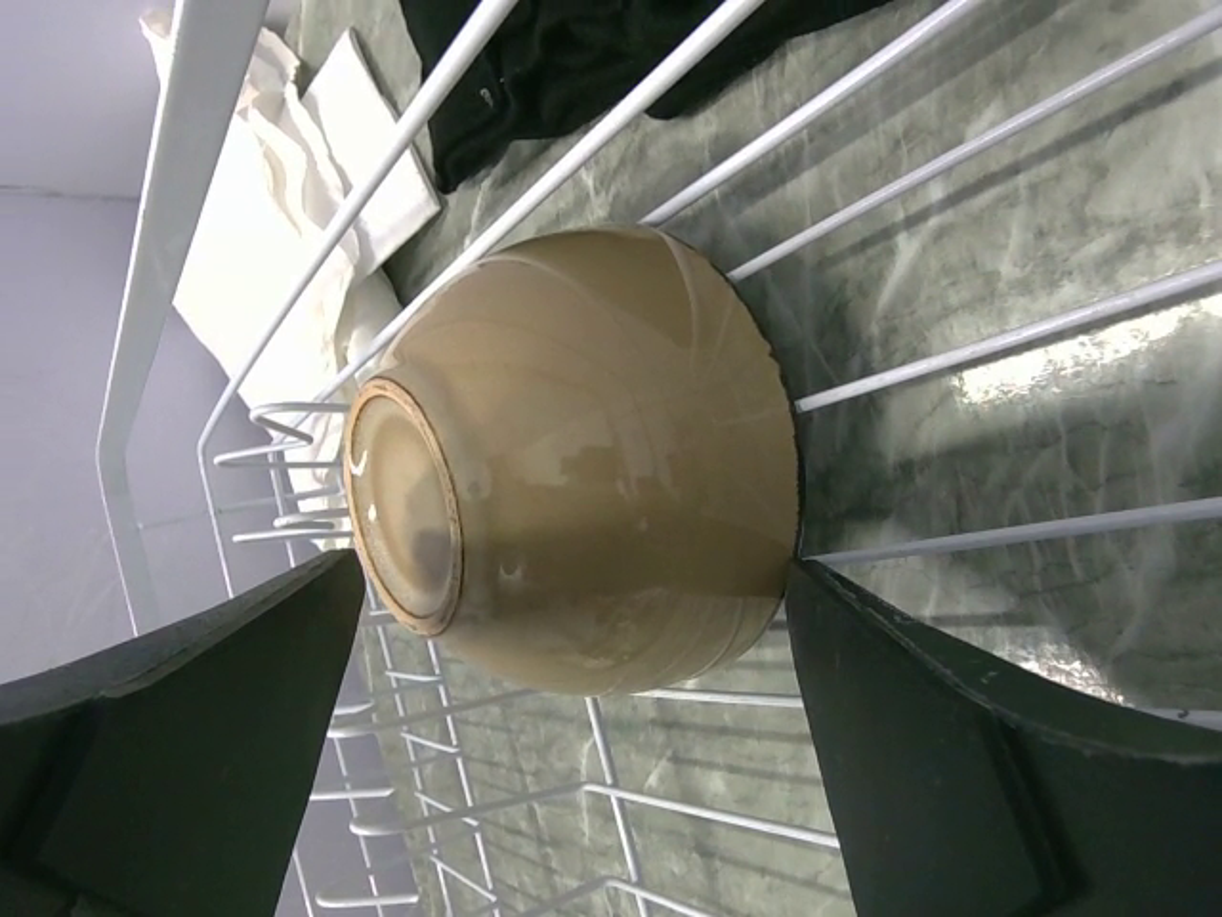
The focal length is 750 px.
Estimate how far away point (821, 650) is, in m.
0.129
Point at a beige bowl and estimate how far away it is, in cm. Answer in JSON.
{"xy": [569, 453], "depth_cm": 12.9}
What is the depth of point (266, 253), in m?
0.347
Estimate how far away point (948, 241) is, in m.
0.139
